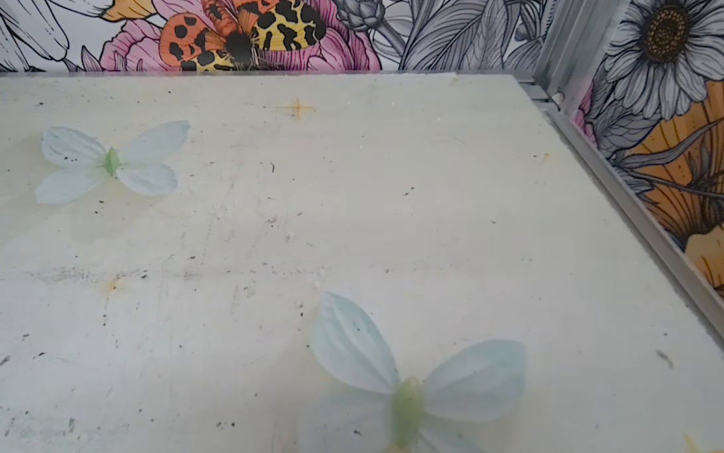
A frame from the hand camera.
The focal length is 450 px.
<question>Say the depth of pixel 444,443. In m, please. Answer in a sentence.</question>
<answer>Looking through the camera, pixel 444,443 is about 0.195 m away.</answer>
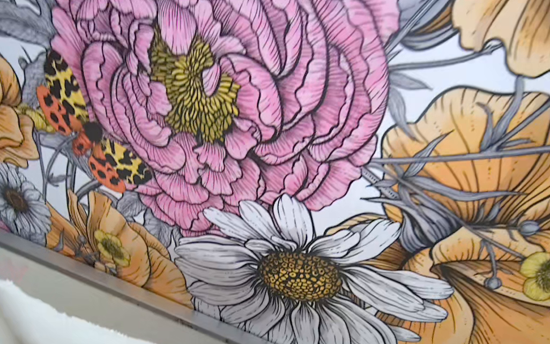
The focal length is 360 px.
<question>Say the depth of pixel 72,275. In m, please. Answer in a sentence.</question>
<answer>Looking through the camera, pixel 72,275 is about 0.524 m away.</answer>
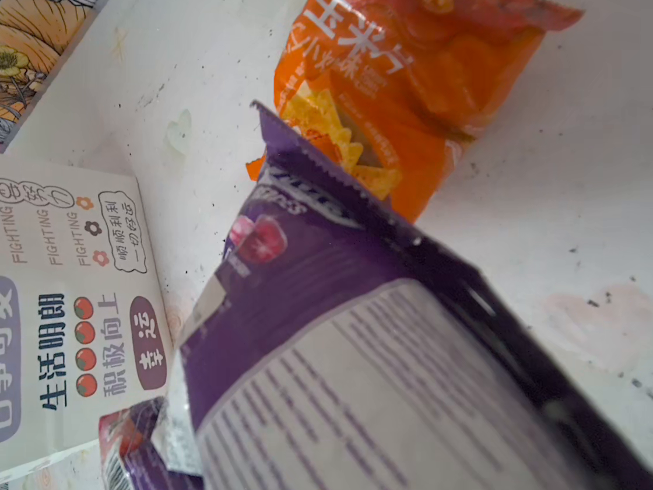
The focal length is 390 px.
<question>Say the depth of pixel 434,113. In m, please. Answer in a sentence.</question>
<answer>Looking through the camera, pixel 434,113 is about 0.180 m away.</answer>
